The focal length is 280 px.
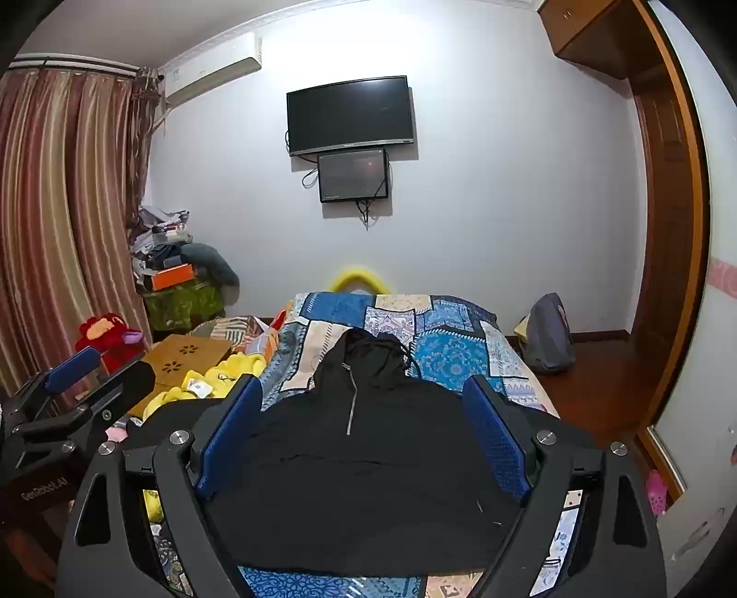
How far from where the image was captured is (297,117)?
1382 mm

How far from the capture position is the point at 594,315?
1505mm

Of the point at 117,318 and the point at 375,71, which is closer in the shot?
the point at 117,318

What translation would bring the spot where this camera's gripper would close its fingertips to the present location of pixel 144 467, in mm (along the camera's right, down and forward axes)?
(-67, 13, -72)

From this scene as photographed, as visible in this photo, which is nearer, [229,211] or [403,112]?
[403,112]

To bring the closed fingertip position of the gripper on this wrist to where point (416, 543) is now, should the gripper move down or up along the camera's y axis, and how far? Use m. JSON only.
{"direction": "down", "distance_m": 0.238}

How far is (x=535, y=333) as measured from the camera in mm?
1416

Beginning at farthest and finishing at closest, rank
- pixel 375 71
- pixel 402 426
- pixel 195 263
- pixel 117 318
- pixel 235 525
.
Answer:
pixel 195 263
pixel 375 71
pixel 117 318
pixel 402 426
pixel 235 525

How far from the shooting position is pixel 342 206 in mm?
1601

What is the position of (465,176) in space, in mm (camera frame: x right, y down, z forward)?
(601, -720, 1411)

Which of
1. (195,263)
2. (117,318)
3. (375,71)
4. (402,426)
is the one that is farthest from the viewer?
(195,263)

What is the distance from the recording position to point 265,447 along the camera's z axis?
0.454m

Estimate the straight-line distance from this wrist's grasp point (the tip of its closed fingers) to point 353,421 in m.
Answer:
0.421

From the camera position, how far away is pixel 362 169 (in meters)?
1.437

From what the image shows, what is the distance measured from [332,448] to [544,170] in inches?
69.42

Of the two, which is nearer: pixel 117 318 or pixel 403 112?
pixel 117 318

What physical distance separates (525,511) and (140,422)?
0.902 m

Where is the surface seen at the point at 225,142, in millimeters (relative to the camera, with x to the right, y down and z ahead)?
(-911, -1104, 1561)

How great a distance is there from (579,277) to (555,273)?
0.207m

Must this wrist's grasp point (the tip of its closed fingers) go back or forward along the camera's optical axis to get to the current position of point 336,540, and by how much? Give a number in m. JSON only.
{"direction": "forward", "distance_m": 0.117}

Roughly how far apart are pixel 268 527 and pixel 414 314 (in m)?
0.789

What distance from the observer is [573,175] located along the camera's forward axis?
4.097 ft

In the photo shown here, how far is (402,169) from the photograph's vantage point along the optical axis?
1.467 m

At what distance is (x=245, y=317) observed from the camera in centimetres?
126.2

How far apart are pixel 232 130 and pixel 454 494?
2.125 meters

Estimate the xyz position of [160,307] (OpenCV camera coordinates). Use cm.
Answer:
(-128.9, 2.4, 152.0)

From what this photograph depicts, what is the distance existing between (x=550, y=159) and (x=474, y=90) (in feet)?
1.985
